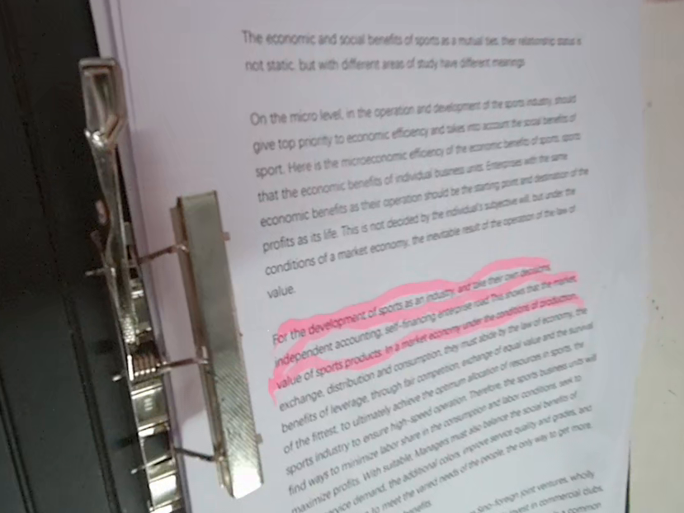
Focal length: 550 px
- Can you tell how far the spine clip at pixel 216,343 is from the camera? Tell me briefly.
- Somewhere near 12.6 cm.
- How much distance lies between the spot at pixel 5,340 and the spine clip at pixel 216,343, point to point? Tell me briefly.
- roughly 5.0 cm
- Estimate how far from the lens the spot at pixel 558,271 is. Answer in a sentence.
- It's roughly 23.8 cm from the lens.
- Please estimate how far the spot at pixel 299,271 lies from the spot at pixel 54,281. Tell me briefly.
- About 7.0 cm, straight-line.
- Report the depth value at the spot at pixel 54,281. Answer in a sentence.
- Its depth is about 12.3 cm.
